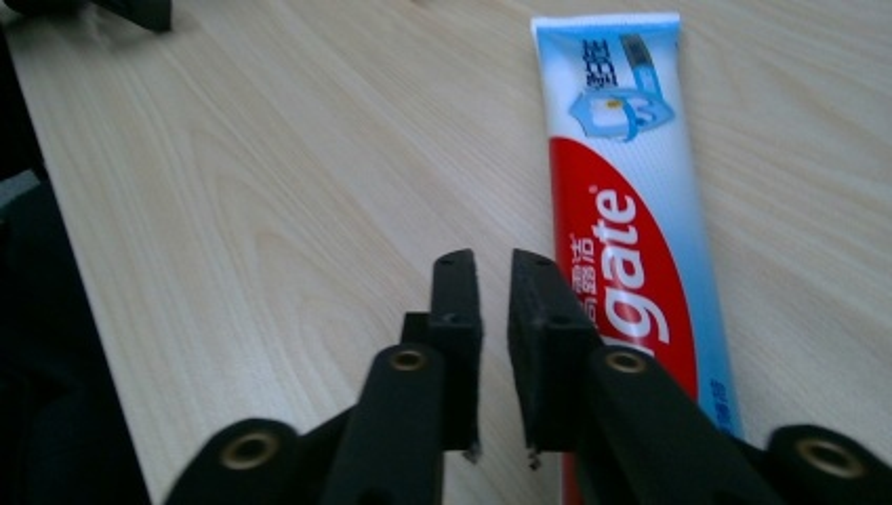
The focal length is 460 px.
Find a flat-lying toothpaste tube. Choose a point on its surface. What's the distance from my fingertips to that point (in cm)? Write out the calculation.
Where the fingertips would meet: at (481, 287), depth ≈ 11.2 cm
Flat-lying toothpaste tube: at (630, 236), depth ≈ 11.9 cm
Forward = object depth - fingertip depth = 11.9 - 11.2 = 0.7 cm
Right of the fingertips ≈ 3.9 cm
Down from the fingertips ≈ -1.3 cm
Total distance = sqrt(forward^2 + right^2 + down^2) = sqrt(0.7^2 + 3.9^2 + (-1.3)^2) = 4.2 cm
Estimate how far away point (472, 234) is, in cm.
16.1
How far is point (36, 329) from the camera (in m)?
0.245
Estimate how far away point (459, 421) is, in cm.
7.7
